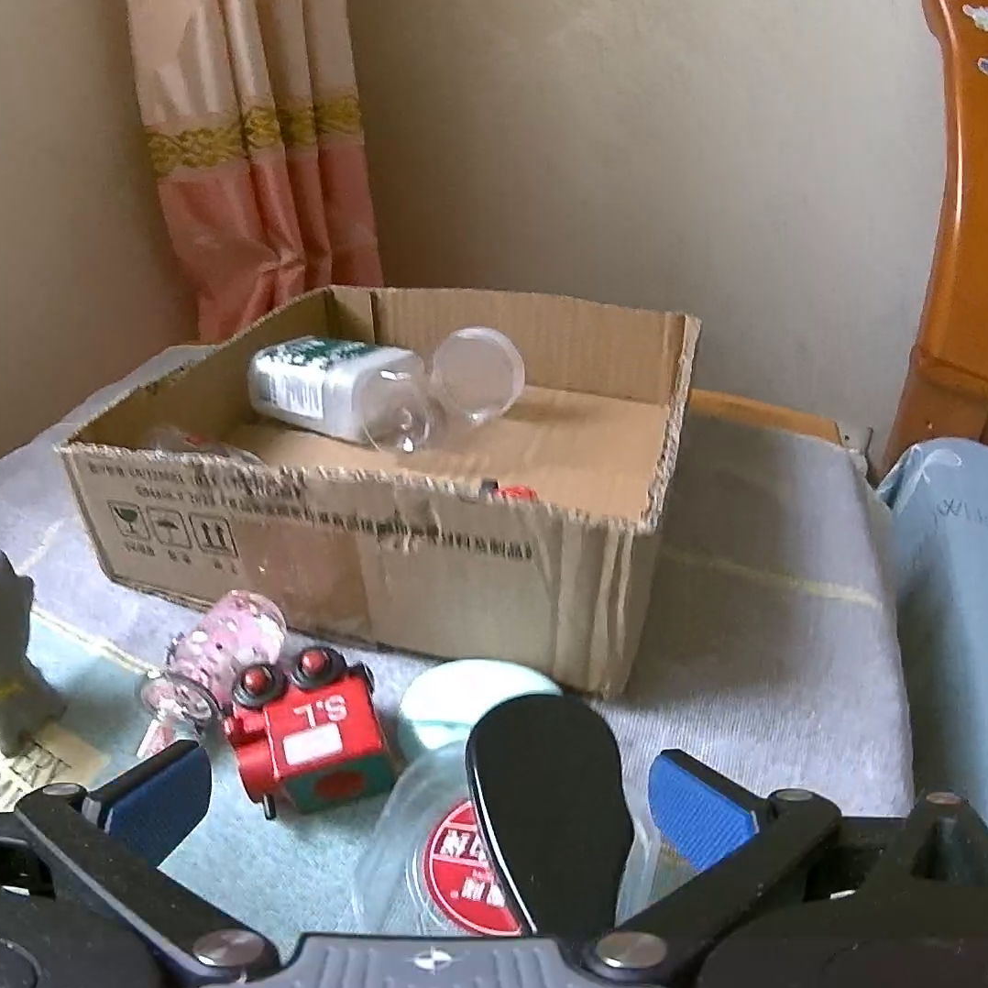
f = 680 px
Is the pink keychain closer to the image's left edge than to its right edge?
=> Yes.
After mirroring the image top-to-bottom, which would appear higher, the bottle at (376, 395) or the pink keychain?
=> The pink keychain.
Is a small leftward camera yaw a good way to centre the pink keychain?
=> Yes.
